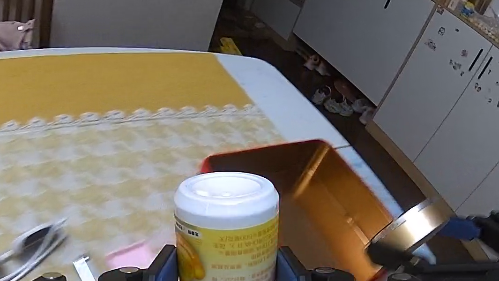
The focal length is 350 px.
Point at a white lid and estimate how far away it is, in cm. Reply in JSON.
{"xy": [215, 200], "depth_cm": 12.3}
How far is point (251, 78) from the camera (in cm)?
63.0
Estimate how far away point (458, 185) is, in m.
1.70
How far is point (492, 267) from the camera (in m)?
0.17
